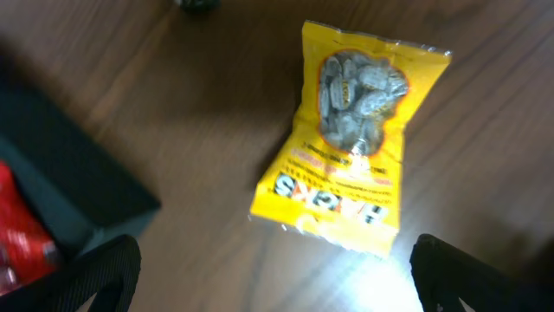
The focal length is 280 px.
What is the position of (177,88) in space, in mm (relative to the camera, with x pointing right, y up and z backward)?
(-92, 62, -264)

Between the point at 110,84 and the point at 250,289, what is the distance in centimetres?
23.9

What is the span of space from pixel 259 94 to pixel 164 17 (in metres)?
0.118

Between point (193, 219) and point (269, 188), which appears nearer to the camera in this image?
point (269, 188)

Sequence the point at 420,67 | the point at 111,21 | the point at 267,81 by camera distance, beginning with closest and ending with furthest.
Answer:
the point at 420,67
the point at 267,81
the point at 111,21

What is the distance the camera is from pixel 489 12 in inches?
8.77

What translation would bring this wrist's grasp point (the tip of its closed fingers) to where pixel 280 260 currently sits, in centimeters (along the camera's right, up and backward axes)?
(0.5, -6.0, -15.8)

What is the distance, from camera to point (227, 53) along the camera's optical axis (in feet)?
0.841

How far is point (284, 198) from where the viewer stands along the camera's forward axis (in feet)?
0.723

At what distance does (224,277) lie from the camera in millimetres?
261

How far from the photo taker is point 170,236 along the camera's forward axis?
0.879 ft

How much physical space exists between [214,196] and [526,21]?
0.294 m

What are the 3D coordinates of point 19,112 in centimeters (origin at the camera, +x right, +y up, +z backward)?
(-21.9, 3.7, -23.9)

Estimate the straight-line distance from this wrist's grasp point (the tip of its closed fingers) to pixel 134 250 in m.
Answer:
0.047

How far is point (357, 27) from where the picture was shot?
0.782ft

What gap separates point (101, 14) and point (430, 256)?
0.335 meters

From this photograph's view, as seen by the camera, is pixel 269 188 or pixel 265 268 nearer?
pixel 269 188

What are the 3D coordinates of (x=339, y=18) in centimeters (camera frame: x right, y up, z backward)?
(5.6, 11.7, -24.0)

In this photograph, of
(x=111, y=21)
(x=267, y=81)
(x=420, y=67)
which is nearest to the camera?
(x=420, y=67)

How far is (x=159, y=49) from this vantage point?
26.6 centimetres

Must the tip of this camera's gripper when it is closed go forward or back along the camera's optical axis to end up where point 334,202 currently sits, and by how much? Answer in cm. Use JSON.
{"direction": "forward", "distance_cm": 11.7}

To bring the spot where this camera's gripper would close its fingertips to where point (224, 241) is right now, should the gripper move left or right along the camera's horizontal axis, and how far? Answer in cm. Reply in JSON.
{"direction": "left", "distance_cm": 4.6}

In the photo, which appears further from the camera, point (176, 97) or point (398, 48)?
point (176, 97)

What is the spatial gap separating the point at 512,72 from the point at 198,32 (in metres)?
0.267

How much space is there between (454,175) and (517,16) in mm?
134

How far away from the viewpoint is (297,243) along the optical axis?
25.0 cm

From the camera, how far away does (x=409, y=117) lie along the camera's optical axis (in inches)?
8.58
